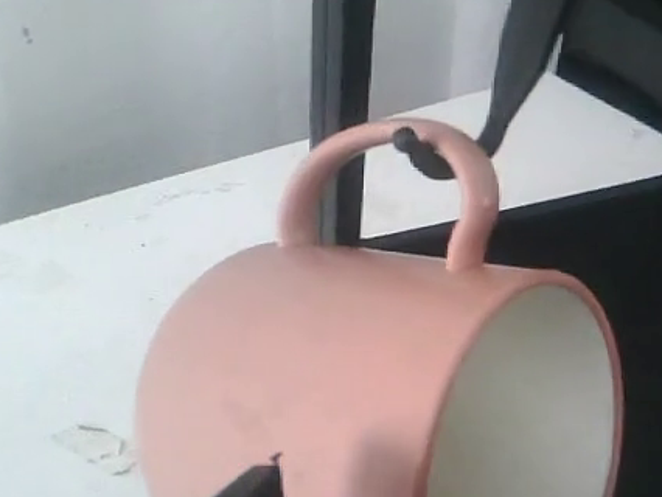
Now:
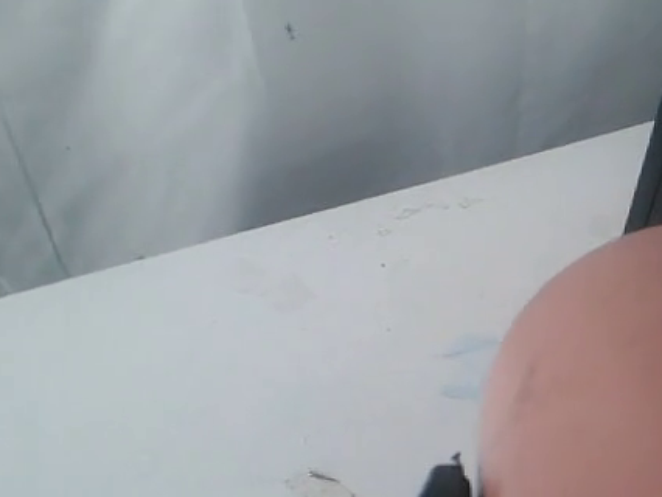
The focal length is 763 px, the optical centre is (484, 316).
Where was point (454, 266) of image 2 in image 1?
[216, 240]
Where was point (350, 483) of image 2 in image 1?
[119, 431]
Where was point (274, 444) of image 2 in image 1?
[38, 407]
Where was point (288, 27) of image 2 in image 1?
[24, 31]
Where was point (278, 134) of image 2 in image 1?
[23, 132]
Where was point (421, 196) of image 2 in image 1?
[181, 184]
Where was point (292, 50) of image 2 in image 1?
[28, 49]
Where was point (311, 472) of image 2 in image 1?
[79, 426]
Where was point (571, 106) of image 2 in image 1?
hidden
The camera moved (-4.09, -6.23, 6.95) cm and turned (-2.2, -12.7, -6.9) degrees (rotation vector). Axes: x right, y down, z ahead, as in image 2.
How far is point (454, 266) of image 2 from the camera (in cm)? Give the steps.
Same point in image 1: (216, 240)
Lens distortion: small
Corrected for the turn = (216, 240) rotated by (2.2, 12.7, 6.9) degrees = (406, 194)
Parallax in y = 194 - 266 = -72 px
Pixels from centre = 194 - 316 = -122 px
Depth = (focal length * move down - pixels from centre * move ahead) / parallax = (763 * (-6.23) - (-122) * 6.95) / (-72) = (-4753.49 - (-847.9)) / (-72) = -3905.59 / (-72) = 54.2 cm
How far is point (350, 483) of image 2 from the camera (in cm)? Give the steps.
Same point in image 1: (119, 431)
Lens distortion: small
Corrected for the turn = (119, 431) rotated by (2.2, 12.7, 6.9) degrees = (302, 362)
Parallax in y = 362 - 483 = -121 px
Pixels from centre = 362 - 316 = 46 px
Depth = (focal length * move down - pixels from centre * move ahead) / parallax = (763 * (-6.23) - 46 * 6.95) / (-121) = (-4753.49 - 319.7) / (-121) = -5073.19 / (-121) = 41.9 cm
